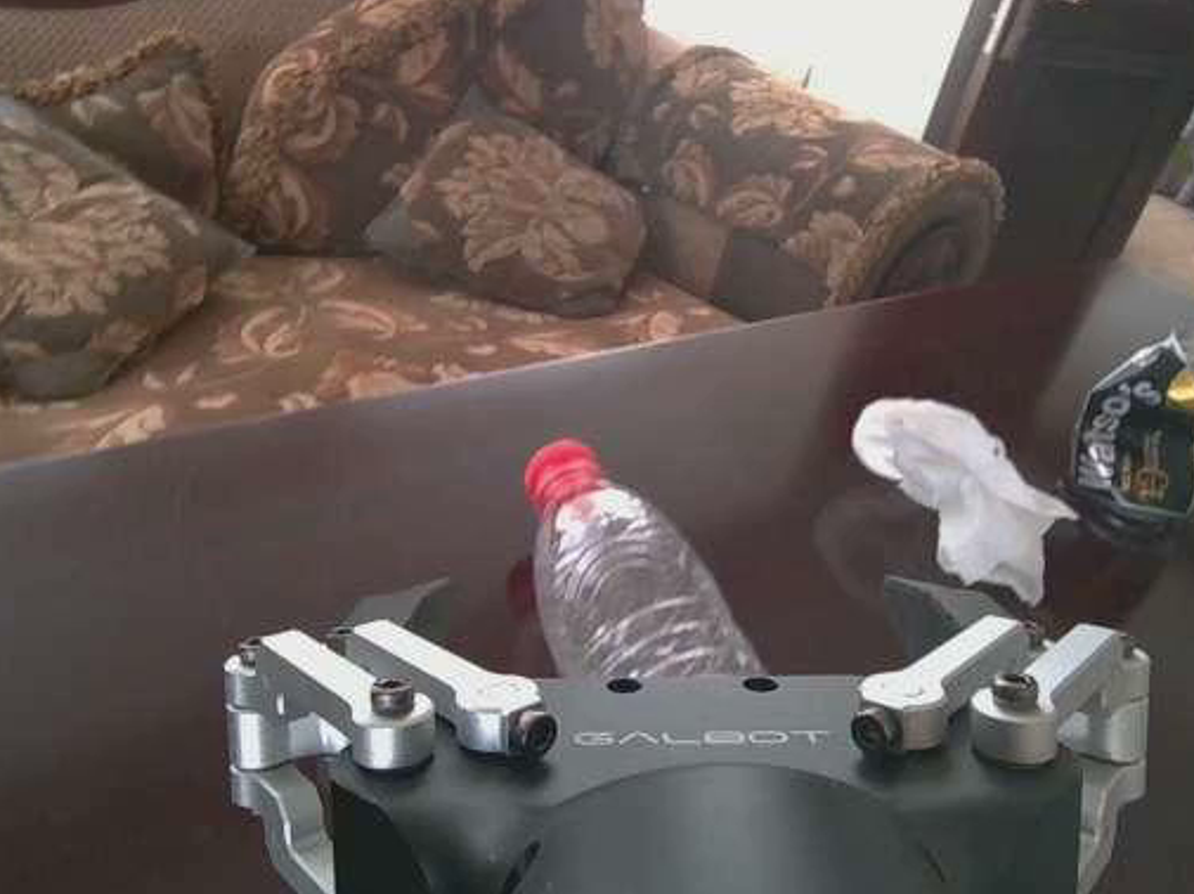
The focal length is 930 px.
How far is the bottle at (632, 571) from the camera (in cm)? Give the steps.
True size ≈ 5.9 cm
Edge pixels: (541, 624), (686, 540)
Size in the image = √((686 - 541)² + (624 - 540)²) = 168 px
Distance from the camera = focal length × true size / size in the image = 930 × 5.9 / 168 = 32.7 cm
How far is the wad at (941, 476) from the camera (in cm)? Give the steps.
True size ≈ 11.2 cm
Edge pixels: (869, 406), (1044, 575)
Size in the image = √((1044 - 869)² + (575 - 406)²) = 243 px
Distance from the camera = focal length × true size / size in the image = 930 × 11.2 / 243 = 42.9 cm
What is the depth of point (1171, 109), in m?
2.423
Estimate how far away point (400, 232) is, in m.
1.359
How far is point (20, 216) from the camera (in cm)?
106.2
